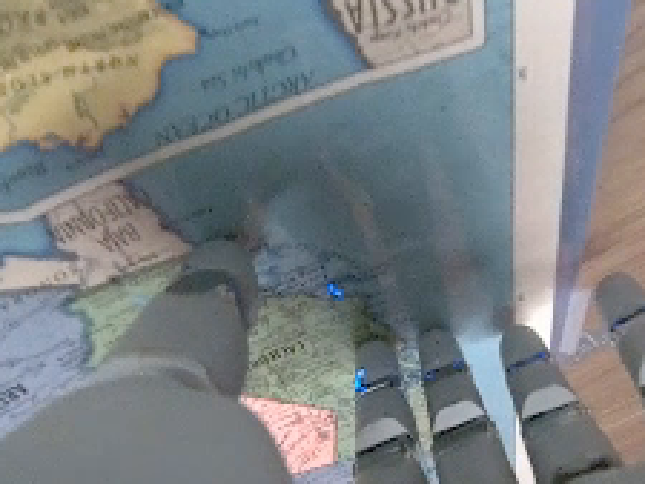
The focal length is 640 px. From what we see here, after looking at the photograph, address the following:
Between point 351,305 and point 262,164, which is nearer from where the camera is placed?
point 262,164

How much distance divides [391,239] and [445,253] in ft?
0.052

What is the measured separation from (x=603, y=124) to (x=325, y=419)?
0.373ft

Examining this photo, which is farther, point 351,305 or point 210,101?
point 351,305

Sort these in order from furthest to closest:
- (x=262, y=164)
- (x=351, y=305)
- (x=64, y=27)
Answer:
1. (x=351, y=305)
2. (x=262, y=164)
3. (x=64, y=27)

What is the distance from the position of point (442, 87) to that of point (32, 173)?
0.076m

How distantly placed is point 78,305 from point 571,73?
11.3 cm

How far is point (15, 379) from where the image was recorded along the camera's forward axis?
16.2cm

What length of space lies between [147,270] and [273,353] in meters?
0.043

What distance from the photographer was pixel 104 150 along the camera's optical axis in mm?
122

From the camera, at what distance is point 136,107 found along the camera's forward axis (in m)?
0.117

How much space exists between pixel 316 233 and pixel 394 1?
4.9 centimetres

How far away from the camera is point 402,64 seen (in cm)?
11.8

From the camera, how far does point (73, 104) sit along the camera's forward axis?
115 mm

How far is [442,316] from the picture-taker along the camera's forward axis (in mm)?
172

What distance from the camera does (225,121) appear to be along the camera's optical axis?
0.121 metres

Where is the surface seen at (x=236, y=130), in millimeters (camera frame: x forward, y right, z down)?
(123, -15, -18)

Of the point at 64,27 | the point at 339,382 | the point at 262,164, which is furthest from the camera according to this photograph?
the point at 339,382

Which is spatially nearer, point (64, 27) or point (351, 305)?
point (64, 27)

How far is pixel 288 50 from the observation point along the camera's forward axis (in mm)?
114

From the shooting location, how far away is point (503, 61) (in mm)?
121

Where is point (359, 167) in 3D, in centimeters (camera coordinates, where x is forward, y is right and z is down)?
(13.3, 0.8, -1.3)

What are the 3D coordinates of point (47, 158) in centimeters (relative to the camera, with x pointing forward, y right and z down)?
(12.1, -4.8, -1.2)
